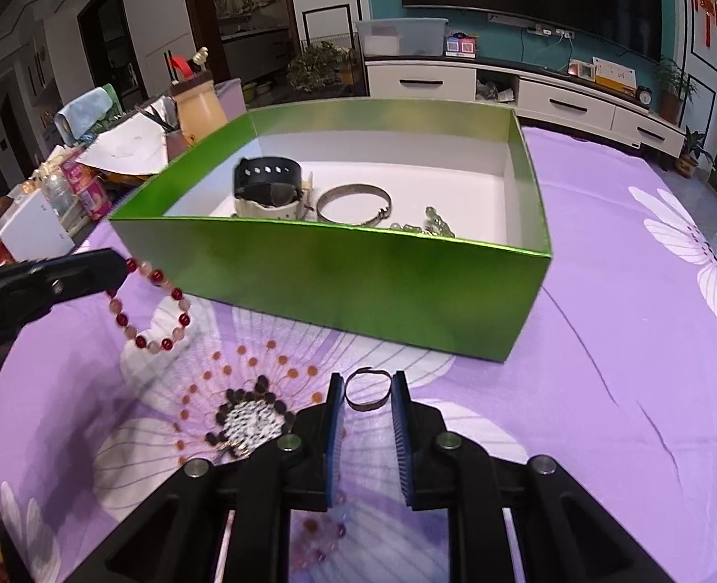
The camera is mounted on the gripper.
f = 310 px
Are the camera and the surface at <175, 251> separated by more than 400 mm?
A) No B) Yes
A

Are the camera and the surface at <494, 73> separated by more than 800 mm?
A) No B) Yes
B

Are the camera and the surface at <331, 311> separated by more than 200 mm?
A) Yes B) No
B

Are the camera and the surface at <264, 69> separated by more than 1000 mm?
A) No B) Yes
B

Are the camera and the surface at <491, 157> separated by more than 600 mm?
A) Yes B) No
B

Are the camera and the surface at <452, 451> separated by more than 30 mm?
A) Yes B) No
A

